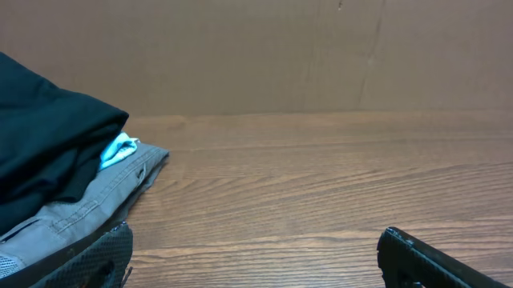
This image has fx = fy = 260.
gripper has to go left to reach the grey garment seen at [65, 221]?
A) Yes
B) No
A) Yes
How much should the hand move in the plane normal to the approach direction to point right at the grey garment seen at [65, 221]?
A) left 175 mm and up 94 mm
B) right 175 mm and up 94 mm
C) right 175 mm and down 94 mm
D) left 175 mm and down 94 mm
D) left 175 mm and down 94 mm
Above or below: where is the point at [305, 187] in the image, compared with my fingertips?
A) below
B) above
B) above
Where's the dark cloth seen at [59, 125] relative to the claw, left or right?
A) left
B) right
A) left
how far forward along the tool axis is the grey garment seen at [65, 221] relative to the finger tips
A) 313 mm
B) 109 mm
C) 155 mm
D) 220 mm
B) 109 mm
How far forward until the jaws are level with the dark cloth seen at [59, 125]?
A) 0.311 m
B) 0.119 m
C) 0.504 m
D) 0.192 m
D) 0.192 m
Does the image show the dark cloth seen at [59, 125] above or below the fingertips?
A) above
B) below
A) above
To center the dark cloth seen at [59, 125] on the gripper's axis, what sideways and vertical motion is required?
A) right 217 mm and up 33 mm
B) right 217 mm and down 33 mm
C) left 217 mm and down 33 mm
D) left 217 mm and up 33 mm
C) left 217 mm and down 33 mm
